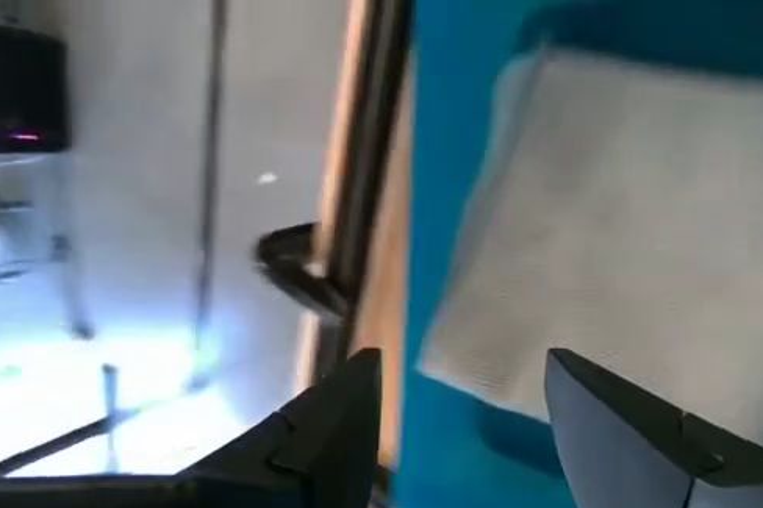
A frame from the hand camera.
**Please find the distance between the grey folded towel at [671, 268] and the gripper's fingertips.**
130 mm

